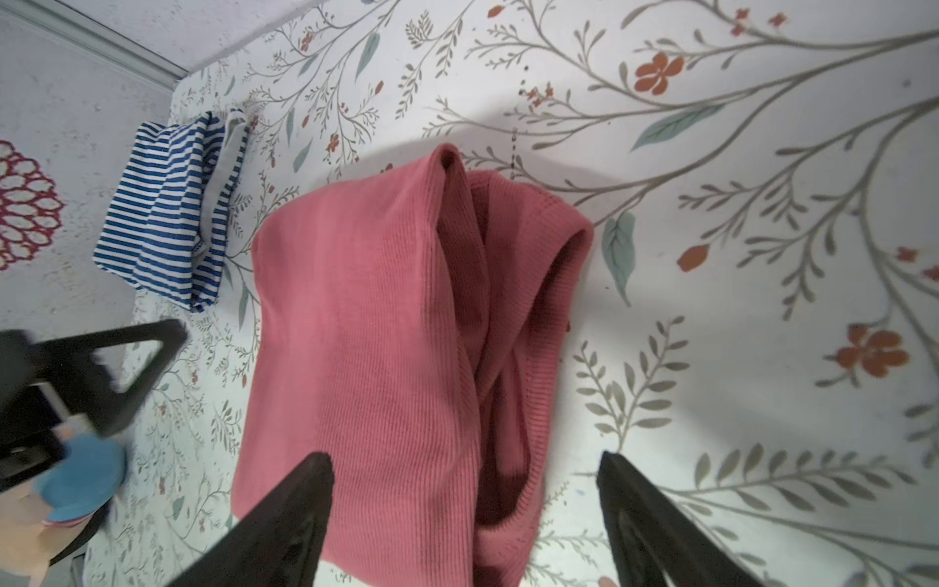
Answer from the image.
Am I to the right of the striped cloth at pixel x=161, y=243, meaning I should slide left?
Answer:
yes
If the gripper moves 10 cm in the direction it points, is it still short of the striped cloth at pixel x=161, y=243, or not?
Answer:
yes
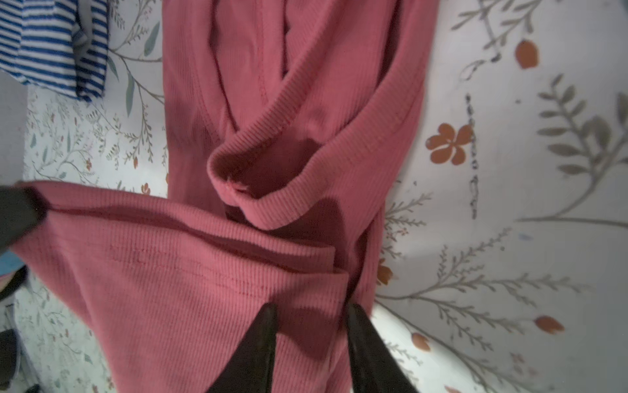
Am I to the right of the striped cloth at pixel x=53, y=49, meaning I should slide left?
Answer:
yes
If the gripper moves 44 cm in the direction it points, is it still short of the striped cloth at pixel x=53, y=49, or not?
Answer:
no
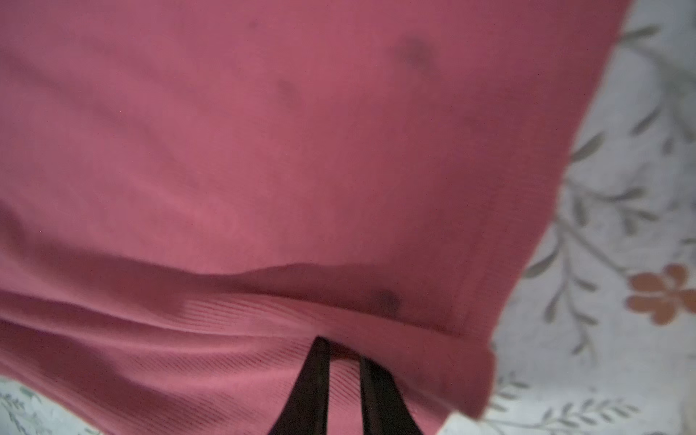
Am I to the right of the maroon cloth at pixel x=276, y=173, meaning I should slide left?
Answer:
yes
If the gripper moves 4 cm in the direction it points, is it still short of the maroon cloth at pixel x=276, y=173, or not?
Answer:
no
